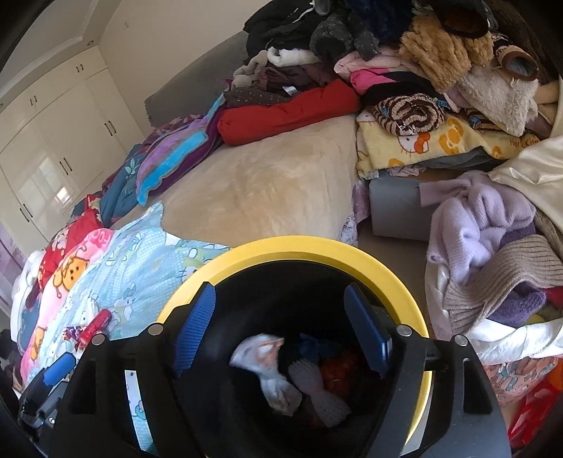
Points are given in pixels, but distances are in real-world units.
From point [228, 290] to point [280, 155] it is 15 inches.
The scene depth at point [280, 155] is 21 inches.
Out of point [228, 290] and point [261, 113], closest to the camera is point [228, 290].
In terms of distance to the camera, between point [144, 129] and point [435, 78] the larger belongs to point [144, 129].
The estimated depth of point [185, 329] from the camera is 3 inches.
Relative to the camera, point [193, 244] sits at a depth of 14 inches.
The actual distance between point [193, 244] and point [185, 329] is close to 12 inches.
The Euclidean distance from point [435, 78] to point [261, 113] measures 22 inches.
